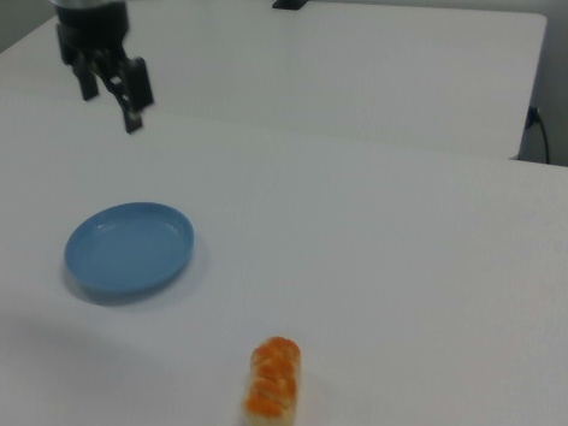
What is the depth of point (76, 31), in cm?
76.4
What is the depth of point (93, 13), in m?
0.75
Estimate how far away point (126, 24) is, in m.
0.79
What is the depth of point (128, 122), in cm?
83.4
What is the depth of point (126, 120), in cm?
83.1
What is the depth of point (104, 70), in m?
0.81
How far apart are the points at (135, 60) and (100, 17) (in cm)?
5.9
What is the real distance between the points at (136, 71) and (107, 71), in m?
0.04
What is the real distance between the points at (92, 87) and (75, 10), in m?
0.16
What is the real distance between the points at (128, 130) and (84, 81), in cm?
9.4
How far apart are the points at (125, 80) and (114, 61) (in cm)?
2.7
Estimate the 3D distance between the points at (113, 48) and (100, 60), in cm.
2.9
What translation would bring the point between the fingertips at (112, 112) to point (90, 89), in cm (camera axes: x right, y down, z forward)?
-2.8, -2.9, 1.9
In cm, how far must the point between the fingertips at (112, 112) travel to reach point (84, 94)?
4.5
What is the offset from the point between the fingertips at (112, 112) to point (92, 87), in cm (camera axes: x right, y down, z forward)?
-2.7, -3.2, 1.8
